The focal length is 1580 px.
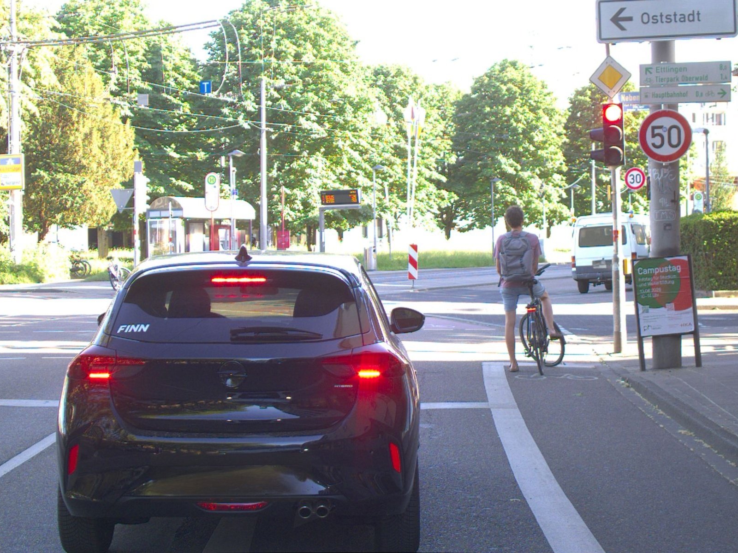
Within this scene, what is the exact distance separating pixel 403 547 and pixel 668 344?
52.2 ft

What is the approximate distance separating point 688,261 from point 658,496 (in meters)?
29.6

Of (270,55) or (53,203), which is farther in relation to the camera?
(270,55)

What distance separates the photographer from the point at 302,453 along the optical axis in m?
6.85

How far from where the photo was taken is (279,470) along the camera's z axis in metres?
6.90

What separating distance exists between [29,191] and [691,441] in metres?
46.1

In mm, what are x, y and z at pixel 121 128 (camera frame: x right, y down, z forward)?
(-9955, -5898, 63335)

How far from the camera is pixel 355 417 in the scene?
6.94m

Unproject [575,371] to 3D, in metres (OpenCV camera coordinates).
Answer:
(2.37, 1.09, 18.19)

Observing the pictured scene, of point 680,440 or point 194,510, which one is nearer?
point 194,510

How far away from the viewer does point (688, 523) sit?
8556 millimetres

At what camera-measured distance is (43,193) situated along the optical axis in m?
64.1

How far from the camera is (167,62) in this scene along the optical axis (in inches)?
2961

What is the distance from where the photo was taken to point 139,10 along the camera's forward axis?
73963mm

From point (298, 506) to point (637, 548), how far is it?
6.45 ft

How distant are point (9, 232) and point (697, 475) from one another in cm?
4817

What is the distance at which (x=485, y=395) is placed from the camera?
1543 centimetres

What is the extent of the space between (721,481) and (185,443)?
169 inches

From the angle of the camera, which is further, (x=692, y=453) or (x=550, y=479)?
(x=692, y=453)

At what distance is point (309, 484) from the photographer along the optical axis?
6.86 m

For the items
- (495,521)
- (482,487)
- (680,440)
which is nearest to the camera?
(495,521)

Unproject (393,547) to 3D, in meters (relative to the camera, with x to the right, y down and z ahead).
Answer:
(0.11, 1.24, 7.30)

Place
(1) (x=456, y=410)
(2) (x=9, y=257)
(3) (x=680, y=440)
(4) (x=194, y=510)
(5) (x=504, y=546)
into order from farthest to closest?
(2) (x=9, y=257), (1) (x=456, y=410), (3) (x=680, y=440), (5) (x=504, y=546), (4) (x=194, y=510)
